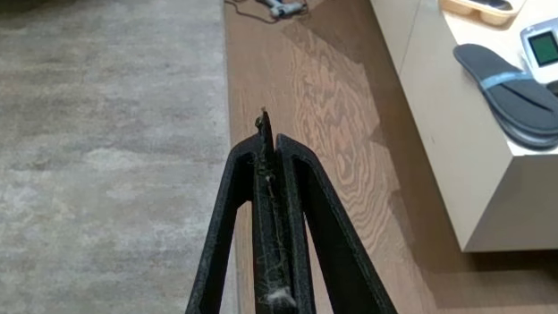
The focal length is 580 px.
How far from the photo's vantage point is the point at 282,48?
6.082 feet

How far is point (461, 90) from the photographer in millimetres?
1214

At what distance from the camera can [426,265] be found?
4.375 ft

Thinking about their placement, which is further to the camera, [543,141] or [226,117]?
[226,117]

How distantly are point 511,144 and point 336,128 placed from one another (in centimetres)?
63.5

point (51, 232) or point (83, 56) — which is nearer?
point (51, 232)

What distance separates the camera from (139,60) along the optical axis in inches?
69.23

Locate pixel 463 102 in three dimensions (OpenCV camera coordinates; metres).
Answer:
(0.366, -0.108, 1.206)

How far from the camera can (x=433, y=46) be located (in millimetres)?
1367

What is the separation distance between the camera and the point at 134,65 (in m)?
1.743

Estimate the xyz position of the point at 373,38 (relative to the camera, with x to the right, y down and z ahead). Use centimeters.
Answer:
(29.7, -38.0, 191.8)

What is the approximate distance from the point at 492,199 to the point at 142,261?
737mm

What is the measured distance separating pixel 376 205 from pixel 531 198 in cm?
40.2

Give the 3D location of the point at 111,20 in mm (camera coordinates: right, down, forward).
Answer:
(-559, -453, 1893)

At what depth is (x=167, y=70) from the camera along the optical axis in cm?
174.0

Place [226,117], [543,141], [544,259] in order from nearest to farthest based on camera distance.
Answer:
[543,141] → [544,259] → [226,117]

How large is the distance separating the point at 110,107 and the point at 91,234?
1.433ft

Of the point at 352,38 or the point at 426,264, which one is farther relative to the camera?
the point at 352,38

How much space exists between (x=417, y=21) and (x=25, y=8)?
128.6 centimetres

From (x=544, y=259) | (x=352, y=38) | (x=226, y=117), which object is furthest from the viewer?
(x=352, y=38)

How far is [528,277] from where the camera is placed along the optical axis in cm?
132.6

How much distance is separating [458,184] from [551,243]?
0.731 ft

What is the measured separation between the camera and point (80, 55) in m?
1.760
